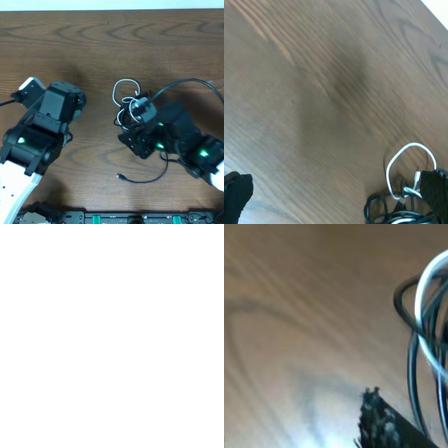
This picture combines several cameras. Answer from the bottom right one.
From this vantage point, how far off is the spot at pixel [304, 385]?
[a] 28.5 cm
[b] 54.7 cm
[a]
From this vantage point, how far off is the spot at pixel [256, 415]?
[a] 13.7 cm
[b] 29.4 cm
[b]
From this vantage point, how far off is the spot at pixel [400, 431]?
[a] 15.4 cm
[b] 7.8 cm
[b]
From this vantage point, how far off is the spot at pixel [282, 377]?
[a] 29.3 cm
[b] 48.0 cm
[a]
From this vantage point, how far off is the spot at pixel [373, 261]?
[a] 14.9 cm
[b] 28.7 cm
[b]
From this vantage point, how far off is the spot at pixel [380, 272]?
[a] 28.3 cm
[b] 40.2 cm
[a]
